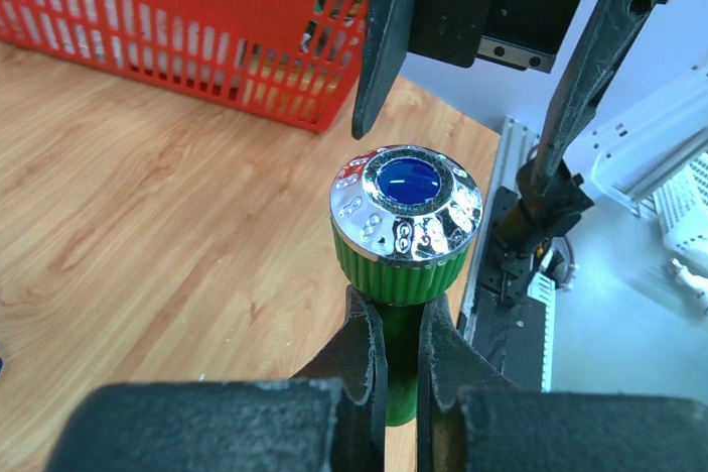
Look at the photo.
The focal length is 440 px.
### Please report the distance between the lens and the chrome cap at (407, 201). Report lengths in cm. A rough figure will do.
10 cm

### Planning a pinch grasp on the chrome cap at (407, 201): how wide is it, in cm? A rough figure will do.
4 cm

